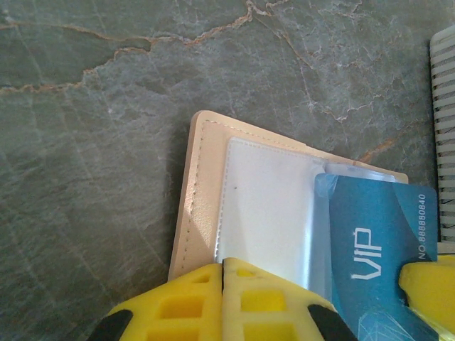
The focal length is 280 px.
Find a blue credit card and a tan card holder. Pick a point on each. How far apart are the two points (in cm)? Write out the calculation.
Blue credit card: at (382, 222), depth ≈ 11.4 cm
Tan card holder: at (212, 131), depth ≈ 9.7 cm
Difference in the image plane ≈ 7.8 cm
Depth difference = 11.4 - 9.7 = 1.7 cm
Distance = √(difference in the image plane² + depth difference²) = √(7.8² + 1.7²) = 8.0 cm
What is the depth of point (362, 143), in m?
0.167
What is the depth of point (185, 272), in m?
0.088
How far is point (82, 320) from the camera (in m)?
0.075
